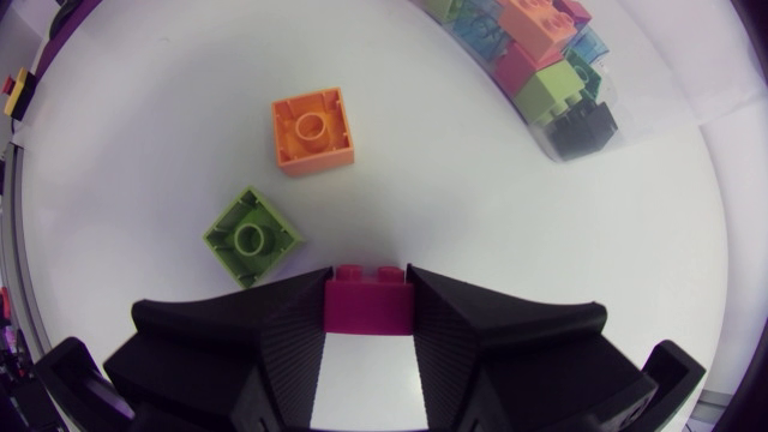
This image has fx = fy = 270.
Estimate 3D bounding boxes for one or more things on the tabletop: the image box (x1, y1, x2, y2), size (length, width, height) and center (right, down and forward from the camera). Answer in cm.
1. orange toy brick: [272, 88, 354, 176]; [3.6, 3.3, 2.3]; [-3.2, -3.6, 11.7] cm

